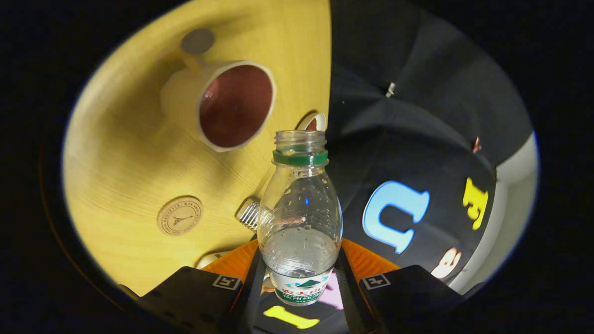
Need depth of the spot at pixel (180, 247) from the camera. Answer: About 23.2 cm.
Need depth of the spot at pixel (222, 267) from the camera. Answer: About 8.1 cm.
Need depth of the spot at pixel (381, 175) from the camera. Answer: About 60.9 cm.
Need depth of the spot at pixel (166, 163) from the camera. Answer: About 17.3 cm.
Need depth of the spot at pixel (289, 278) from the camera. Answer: About 9.3 cm.
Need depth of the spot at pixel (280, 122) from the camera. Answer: About 41.0 cm.
